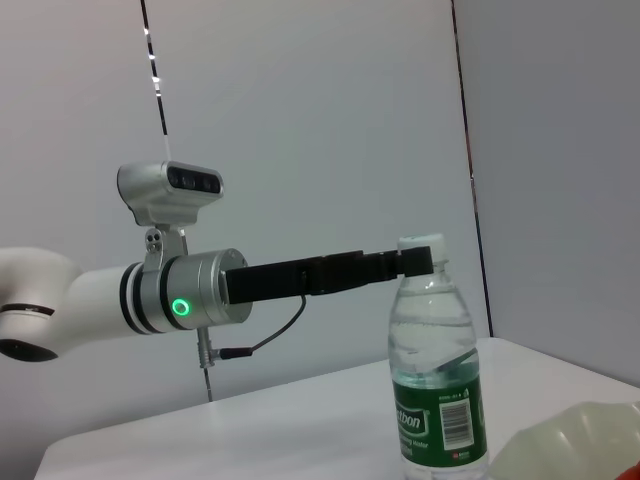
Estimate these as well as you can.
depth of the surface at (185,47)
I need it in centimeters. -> 76.1
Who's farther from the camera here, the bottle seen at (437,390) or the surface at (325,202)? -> surface at (325,202)
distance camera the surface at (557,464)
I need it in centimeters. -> 43.4
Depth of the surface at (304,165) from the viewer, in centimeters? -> 80.8
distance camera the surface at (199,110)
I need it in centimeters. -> 77.0
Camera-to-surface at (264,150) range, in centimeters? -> 79.4
